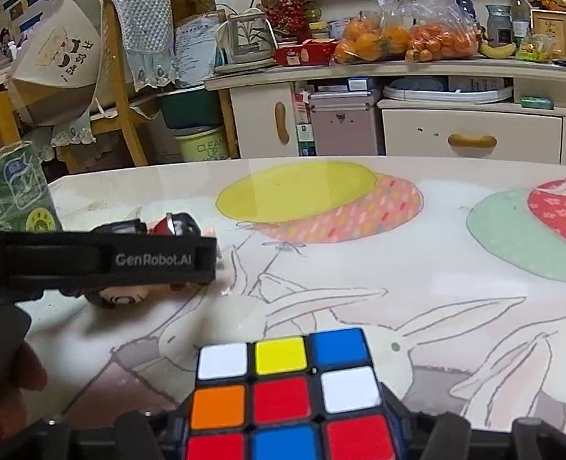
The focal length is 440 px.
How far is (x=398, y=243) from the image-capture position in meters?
0.26

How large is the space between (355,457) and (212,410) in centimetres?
3.6

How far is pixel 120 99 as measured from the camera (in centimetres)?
145.8

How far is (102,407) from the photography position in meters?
0.18

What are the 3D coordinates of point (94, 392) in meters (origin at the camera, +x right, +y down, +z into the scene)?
(-0.093, 0.076, 0.188)

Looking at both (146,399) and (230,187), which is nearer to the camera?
(146,399)

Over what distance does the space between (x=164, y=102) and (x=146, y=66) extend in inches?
7.23

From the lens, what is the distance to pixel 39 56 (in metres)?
1.26

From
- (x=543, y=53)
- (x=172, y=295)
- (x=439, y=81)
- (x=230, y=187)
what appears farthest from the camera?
(x=439, y=81)

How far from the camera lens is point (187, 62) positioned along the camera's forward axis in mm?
1627

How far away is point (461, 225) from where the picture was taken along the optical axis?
0.27m

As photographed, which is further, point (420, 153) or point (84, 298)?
point (420, 153)

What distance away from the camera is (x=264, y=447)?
0.09m

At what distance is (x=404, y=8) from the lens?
1.13 meters

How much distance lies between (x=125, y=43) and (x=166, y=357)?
144.0cm

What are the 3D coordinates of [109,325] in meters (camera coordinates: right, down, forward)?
(-0.102, 0.053, 0.236)

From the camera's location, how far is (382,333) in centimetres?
19.2

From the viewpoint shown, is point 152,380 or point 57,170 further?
point 57,170

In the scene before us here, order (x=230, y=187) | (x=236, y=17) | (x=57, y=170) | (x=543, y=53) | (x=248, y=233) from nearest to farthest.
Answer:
(x=248, y=233), (x=230, y=187), (x=543, y=53), (x=236, y=17), (x=57, y=170)

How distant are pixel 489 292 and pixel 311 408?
0.15m

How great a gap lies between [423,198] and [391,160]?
0.301ft

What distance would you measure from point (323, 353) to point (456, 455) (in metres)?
0.05

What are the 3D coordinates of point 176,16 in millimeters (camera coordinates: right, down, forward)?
(-455, -930, 1685)
